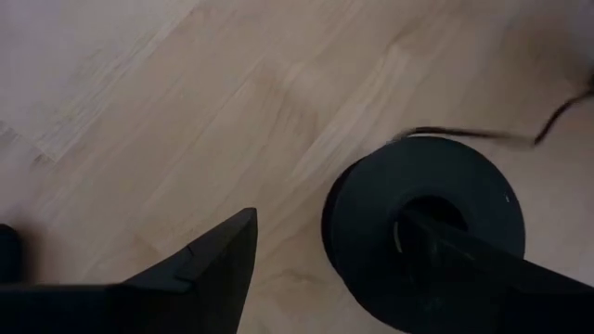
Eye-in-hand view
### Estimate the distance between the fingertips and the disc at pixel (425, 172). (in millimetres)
Approximately 39 mm.

